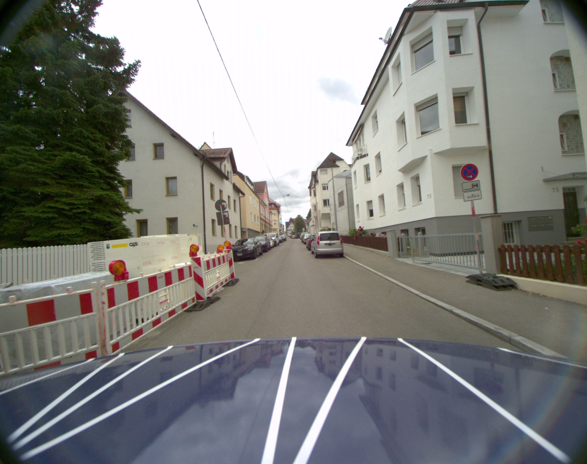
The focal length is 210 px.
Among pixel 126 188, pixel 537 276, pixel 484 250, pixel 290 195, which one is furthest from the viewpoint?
pixel 290 195

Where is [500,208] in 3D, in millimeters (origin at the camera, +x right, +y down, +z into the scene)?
(9491, -1182, 9487)

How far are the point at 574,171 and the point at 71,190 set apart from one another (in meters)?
20.6

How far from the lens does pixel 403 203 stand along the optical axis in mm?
12975

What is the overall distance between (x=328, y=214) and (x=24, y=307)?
133 feet

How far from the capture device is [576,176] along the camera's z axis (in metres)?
8.48

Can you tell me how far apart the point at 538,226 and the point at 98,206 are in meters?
18.5

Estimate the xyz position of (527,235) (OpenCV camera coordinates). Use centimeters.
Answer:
(1067, 4, 946)

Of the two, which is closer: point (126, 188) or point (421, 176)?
point (126, 188)

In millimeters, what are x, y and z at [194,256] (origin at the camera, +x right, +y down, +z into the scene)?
(-3193, 705, 6586)

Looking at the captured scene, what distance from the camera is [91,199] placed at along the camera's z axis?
7054 mm

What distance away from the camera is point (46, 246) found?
7.49 meters

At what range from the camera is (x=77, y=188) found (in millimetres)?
7058

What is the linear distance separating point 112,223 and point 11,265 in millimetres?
2727

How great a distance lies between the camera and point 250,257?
44.6 feet

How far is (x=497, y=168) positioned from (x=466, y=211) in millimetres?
2445

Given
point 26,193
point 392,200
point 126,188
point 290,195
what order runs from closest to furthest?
point 26,193 < point 126,188 < point 392,200 < point 290,195

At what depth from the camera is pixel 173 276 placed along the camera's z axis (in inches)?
183

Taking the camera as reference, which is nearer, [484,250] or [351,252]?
[484,250]

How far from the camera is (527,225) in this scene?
9451 mm

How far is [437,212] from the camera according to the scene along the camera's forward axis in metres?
9.54

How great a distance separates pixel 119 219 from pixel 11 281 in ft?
12.6

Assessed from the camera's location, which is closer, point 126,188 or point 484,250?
point 484,250
